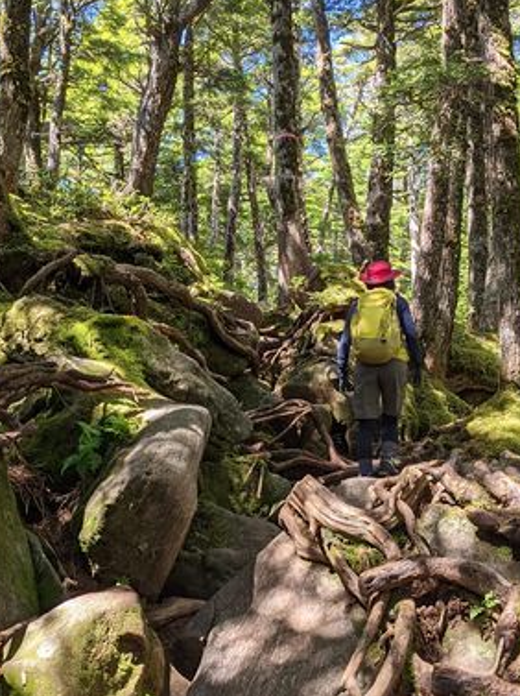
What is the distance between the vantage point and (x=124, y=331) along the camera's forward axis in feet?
34.3

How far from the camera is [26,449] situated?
8.88 m

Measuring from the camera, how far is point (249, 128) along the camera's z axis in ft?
109

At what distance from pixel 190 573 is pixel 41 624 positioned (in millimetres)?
2021

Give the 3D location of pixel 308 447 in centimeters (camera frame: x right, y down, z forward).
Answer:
(63, 131, 1143)

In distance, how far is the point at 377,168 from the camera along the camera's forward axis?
1720 cm

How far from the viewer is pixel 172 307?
13107 mm

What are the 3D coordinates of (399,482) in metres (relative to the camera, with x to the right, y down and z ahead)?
(1.31, 1.28, 8.30)

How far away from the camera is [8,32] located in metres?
15.6

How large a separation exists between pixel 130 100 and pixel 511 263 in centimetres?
2683

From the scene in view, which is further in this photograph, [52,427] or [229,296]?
[229,296]

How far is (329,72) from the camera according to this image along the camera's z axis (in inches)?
885

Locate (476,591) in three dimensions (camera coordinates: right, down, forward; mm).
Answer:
(1629, 1836, 6580)

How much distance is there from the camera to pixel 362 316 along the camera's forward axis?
948cm

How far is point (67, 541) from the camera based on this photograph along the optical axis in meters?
8.11

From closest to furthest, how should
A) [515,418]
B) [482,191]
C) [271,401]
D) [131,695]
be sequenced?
[131,695] < [515,418] < [271,401] < [482,191]

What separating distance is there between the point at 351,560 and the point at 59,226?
7.78m

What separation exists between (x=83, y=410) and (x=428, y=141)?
7.29 m

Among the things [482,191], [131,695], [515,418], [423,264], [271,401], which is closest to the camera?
[131,695]

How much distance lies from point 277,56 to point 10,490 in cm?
1054

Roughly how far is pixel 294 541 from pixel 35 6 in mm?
26138

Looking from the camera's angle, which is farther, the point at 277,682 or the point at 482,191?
the point at 482,191

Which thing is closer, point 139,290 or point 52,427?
point 52,427
